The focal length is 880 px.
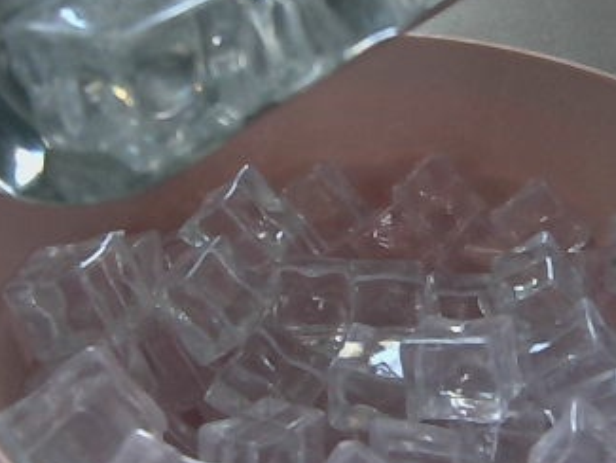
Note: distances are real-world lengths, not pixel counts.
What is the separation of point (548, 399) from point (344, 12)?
108 millimetres

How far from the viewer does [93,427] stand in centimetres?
18.2

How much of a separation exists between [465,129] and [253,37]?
0.127 m

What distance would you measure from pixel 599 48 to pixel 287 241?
0.843ft

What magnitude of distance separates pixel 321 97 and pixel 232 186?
0.131 ft

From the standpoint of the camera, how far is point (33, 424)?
0.582 ft

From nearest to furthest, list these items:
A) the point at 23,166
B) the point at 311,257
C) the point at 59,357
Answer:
the point at 23,166, the point at 59,357, the point at 311,257

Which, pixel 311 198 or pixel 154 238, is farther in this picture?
pixel 311 198

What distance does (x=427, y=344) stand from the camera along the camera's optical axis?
0.222m

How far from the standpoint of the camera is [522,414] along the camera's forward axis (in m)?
0.209

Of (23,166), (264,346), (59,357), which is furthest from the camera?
(264,346)

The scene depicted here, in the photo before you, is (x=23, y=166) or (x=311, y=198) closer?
(x=23, y=166)

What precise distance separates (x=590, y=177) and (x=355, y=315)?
8.5 centimetres

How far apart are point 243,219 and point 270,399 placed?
5.7 centimetres

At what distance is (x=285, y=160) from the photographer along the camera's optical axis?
0.898 ft

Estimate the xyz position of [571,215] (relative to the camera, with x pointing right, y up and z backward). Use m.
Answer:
(0.081, 0.005, -0.267)

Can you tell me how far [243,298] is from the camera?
0.785 feet

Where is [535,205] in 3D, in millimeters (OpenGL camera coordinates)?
(69, 8, -264)

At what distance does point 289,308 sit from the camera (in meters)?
0.244

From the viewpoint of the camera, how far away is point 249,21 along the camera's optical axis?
16.1cm

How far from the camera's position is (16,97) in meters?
0.156

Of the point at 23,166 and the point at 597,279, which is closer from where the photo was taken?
the point at 23,166

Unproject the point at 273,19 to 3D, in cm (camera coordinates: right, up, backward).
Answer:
(-0.6, 3.9, -16.1)
